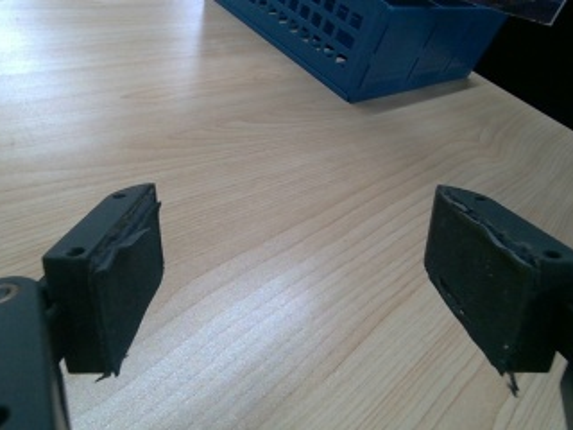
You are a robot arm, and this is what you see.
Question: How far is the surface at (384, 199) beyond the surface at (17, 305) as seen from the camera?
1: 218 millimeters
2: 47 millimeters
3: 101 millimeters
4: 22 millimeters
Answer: 1

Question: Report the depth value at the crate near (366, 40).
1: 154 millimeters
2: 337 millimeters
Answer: 2

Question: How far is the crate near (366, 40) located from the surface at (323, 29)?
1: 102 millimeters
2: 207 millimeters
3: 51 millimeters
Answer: 3

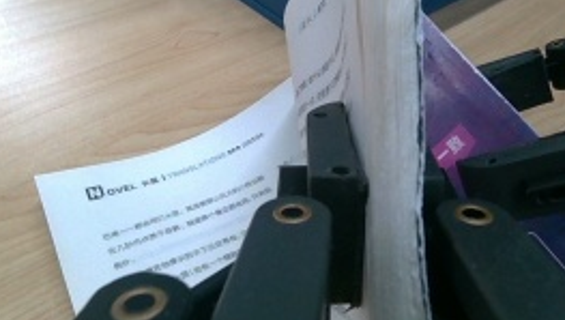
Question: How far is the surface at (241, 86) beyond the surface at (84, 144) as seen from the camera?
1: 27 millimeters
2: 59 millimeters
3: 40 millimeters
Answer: 3

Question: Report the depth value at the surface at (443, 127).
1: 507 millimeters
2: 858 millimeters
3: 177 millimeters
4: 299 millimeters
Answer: 3

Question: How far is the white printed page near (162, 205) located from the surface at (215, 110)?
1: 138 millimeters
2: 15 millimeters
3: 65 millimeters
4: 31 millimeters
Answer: 3

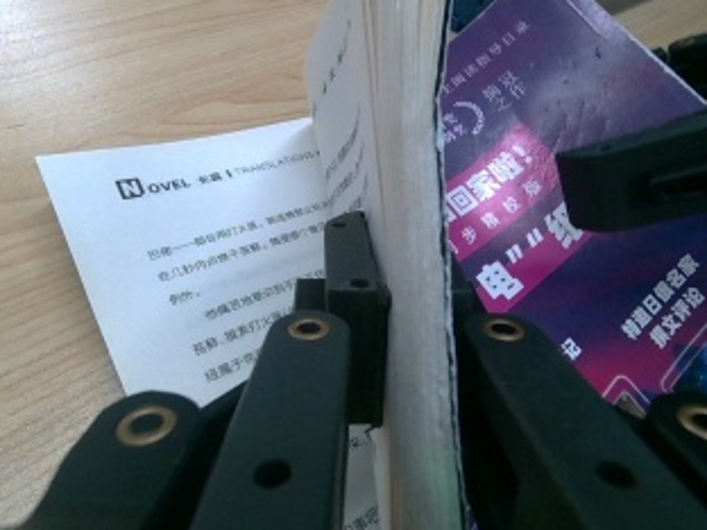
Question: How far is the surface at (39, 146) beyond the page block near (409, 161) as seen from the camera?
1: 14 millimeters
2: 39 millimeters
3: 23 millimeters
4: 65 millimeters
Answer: 4

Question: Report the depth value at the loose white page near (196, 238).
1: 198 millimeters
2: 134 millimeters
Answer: 2

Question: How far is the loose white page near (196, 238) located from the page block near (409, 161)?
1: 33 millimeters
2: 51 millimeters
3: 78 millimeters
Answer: 3

